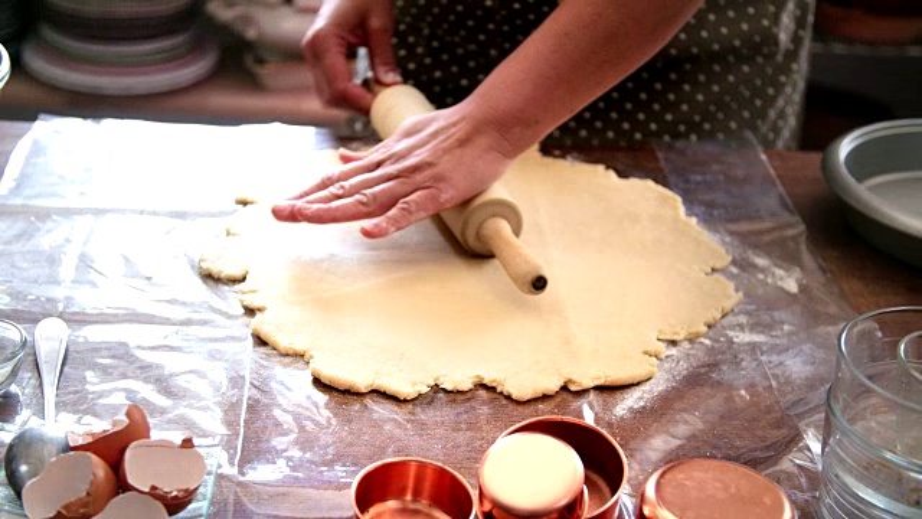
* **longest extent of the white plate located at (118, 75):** 0.7 feet.
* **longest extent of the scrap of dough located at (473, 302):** 1.4 feet.
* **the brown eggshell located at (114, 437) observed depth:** 3.7 feet.
